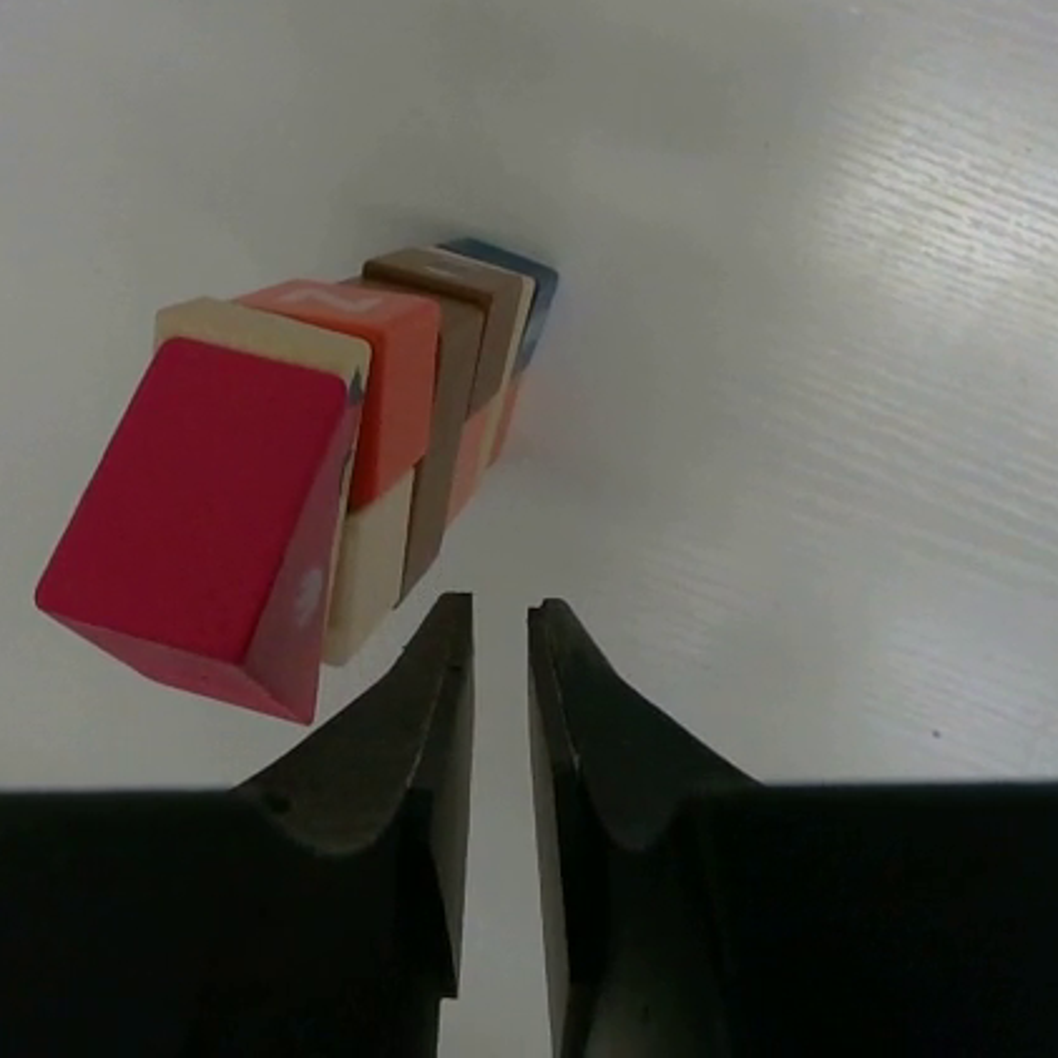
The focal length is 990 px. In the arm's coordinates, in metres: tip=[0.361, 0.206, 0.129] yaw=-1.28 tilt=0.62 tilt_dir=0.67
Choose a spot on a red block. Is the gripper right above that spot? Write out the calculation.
Red block: pixel (189, 561)
Spot straight below the gripper: (632, 403)
Error right in the image ≈ -0.034 m
Error up in the image ≈ 0.014 m, ignoring height (the point only appears below the landing spot because of the viewpoint)
Image right, in the arm's axes = (cos(yaw), sin(yaw)) = (cos(-1.28), sin(-1.28)) = (0.287, -0.958)
Image up, in the arm's axes = (-sin(yaw), cos(yaw)) = (0.958, 0.287)
Move = error right * image right + error up * image up = -0.034 * (0.287, -0.958) + 0.014 * (0.958, 0.287) = (0.004, 0.037) m
Goal = tip + move = (0.361, 0.206) + (0.004, 0.037) = (0.365, 0.243) m
Length of the move = sqrt(0.004^2 + 0.037^2) = 0.037 m
Lined up (within 0.02 m)? 0.037 >= 0.02, so no
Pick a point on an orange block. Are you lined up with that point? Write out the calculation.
Orange block: pixel (395, 322)
Spot straight below the gripper: (632, 403)
Error right in the image ≈ -0.021 m
Error up in the image ≈ 0.040 m
Image right, in the arm's axes = (cos(yaw), sin(yaw)) = (cos(-1.28), sin(-1.28)) = (0.287, -0.958)
Image up, in the arm's axes = (-sin(yaw), cos(yaw)) = (0.958, 0.287)
Move = error right * image right + error up * image up = -0.021 * (0.287, -0.958) + 0.040 * (0.958, 0.287) = (0.032, 0.032) m
Goal = tip + move = (0.361, 0.206) + (0.032, 0.032) = (0.393, 0.238) m
Length of the move = sqrt(0.032^2 + 0.032^2) = 0.045 m
Lined up (within 0.02 m)? 0.045 >= 0.02, so no
